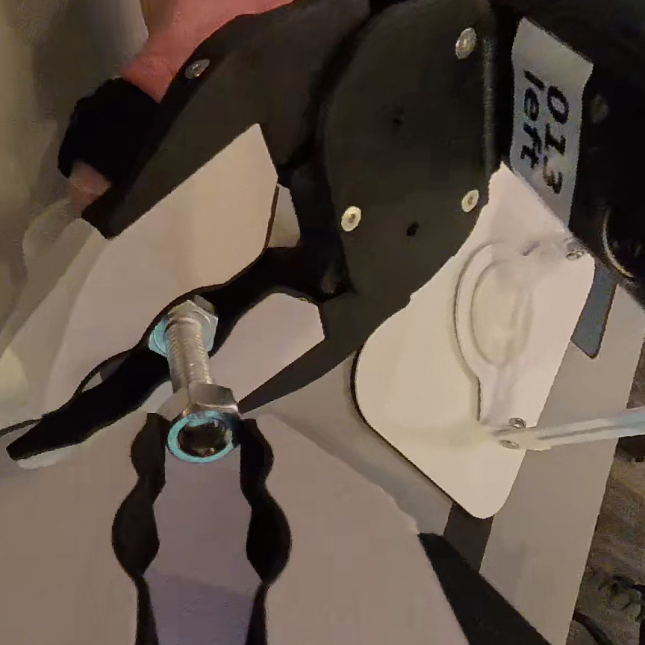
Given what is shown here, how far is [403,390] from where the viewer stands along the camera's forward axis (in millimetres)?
359

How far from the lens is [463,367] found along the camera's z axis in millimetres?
397

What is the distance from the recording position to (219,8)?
170 millimetres

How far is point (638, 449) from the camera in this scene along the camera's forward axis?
2.26m

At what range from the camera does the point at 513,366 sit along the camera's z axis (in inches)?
16.75

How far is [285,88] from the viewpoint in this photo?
143 mm

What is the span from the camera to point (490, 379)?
1.336ft

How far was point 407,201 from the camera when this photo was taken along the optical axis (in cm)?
17.4

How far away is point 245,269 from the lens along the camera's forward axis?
0.15m

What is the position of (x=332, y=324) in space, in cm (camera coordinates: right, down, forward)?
(0.1, 0.3, 18.2)
